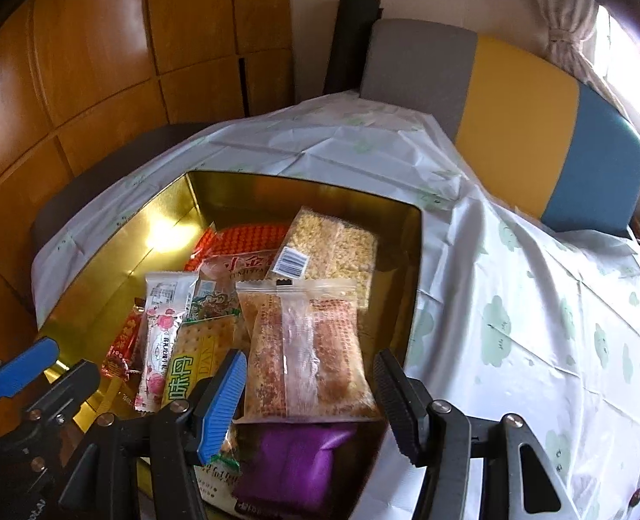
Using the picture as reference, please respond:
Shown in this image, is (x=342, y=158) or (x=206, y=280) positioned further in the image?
(x=342, y=158)

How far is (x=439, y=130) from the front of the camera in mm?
666

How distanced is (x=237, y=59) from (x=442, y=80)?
79.3 centimetres

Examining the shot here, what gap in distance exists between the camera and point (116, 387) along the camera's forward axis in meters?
0.136

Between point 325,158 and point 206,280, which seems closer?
point 206,280

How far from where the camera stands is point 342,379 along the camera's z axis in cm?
12.4

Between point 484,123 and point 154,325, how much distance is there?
37.06 inches

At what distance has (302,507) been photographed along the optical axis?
8.5cm

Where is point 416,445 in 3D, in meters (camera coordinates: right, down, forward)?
(0.029, 0.053, 0.059)

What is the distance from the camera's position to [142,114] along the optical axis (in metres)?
0.634

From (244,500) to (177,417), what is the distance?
3.19 inches

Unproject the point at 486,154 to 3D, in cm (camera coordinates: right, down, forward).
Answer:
(53.9, -35.4, 69.1)

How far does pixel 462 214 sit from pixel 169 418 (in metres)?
0.328

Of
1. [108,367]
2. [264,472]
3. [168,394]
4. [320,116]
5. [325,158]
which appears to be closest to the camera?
[264,472]

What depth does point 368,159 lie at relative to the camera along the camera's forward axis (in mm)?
397

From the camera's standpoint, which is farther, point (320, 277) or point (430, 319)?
point (430, 319)

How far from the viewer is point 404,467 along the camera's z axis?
4.86 inches

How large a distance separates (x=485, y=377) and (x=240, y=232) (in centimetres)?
26.5

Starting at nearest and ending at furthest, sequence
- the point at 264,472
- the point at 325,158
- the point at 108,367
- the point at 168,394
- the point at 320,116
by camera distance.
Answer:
the point at 264,472 → the point at 168,394 → the point at 108,367 → the point at 325,158 → the point at 320,116

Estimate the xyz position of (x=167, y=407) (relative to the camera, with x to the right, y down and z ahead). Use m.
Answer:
(-0.050, 0.047, 0.066)

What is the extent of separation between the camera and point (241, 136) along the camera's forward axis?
1.578 ft

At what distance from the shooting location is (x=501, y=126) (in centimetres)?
61.4

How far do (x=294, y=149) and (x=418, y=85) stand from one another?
0.622 meters
